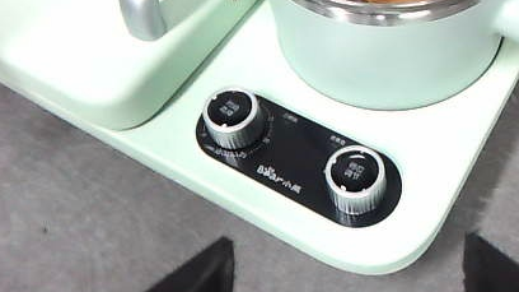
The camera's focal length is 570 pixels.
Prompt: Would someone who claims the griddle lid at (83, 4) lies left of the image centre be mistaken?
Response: no

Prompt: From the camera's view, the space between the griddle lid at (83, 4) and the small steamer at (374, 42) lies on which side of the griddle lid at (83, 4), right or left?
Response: right

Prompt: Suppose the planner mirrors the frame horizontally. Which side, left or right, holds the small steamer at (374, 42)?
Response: left

